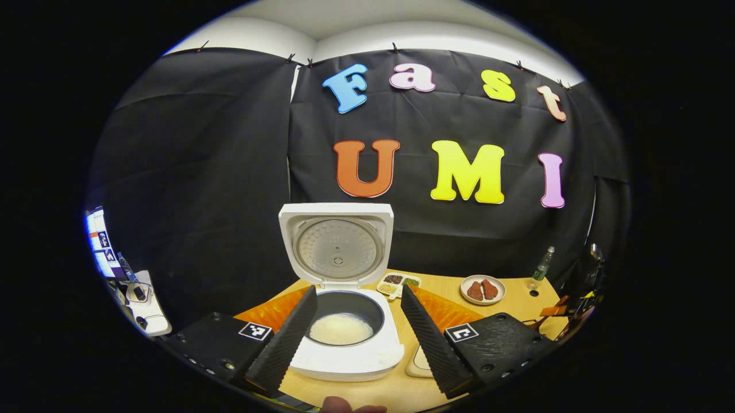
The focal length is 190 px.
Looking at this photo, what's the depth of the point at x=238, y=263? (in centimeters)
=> around 68.0 centimetres
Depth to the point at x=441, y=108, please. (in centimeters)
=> around 64.8 centimetres
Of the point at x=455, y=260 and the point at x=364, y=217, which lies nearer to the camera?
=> the point at x=364, y=217
